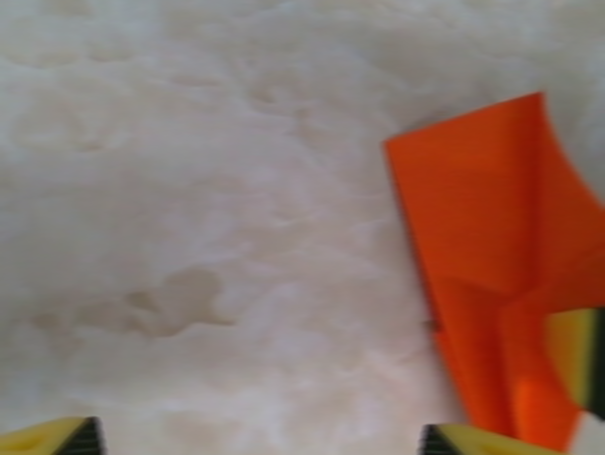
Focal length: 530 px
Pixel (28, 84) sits 21.7 centimeters from the camera.
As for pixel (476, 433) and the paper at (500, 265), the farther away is the paper at (500, 265).
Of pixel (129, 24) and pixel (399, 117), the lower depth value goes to pixel (129, 24).
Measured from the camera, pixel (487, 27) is 33.3 centimeters away.
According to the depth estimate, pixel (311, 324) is 23.1 centimeters from the camera.
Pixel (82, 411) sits 18.6 centimeters from the camera.
